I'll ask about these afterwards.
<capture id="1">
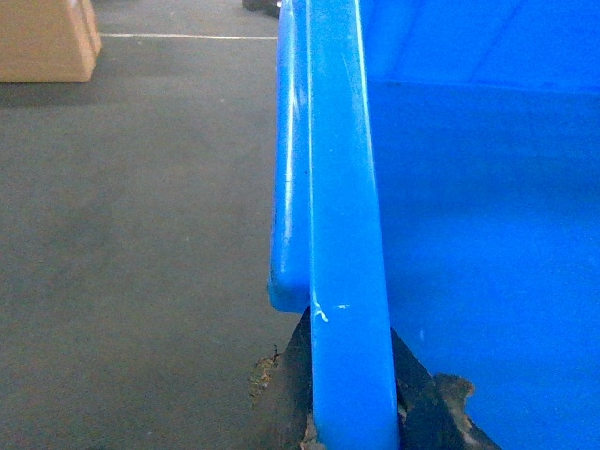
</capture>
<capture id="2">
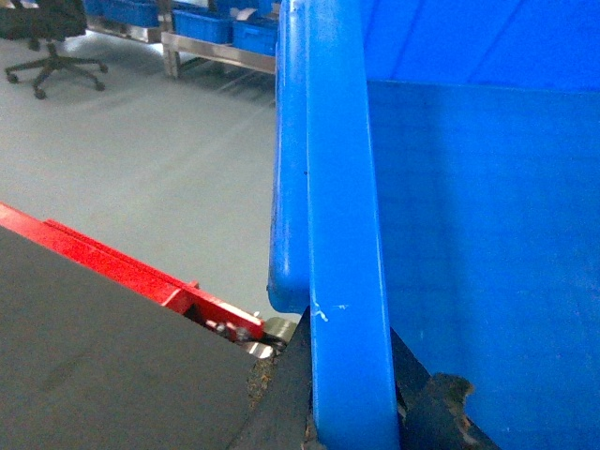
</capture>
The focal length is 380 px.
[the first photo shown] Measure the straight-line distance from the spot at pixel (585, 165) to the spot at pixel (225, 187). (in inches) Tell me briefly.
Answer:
About 18.1 in.
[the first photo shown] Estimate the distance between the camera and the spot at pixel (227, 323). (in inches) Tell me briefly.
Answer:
16.4 in or so.
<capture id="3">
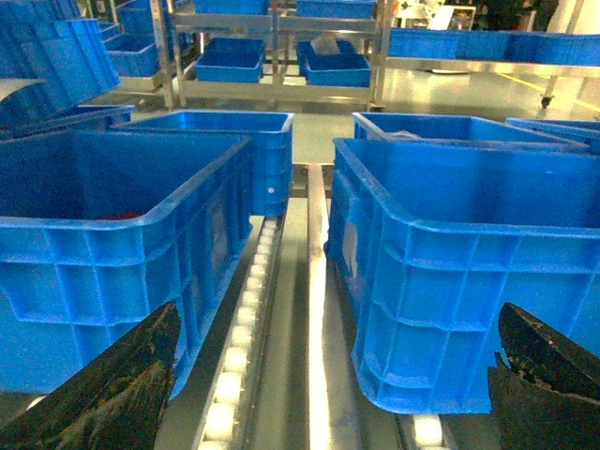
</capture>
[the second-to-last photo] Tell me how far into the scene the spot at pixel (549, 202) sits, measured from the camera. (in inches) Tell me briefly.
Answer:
It's 10.9 in away.
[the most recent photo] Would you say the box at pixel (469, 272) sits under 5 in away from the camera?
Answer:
No.
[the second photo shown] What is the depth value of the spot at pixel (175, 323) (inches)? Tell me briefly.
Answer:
15.8 in from the camera.
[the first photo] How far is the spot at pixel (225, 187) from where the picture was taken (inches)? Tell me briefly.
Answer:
Its depth is about 23.3 in.
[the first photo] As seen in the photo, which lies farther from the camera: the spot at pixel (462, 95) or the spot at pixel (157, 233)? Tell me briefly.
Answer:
The spot at pixel (157, 233) is the more distant one.
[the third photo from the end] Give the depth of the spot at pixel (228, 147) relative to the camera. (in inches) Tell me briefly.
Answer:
Roughly 26.6 in from the viewpoint.
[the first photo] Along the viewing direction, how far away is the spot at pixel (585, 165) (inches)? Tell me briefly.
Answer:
Estimated at 11.3 in.
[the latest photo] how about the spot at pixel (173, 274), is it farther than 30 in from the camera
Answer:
No.
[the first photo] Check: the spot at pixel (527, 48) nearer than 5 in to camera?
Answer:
No.
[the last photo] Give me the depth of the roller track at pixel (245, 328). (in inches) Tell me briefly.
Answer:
16.5 in or so.
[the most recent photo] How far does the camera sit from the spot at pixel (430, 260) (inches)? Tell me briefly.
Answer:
Around 9.7 in.
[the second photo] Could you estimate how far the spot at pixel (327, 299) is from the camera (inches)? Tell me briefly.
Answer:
Approximately 2.8 in.
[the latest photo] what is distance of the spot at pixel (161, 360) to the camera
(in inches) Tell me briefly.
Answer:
The depth is 3.4 in.
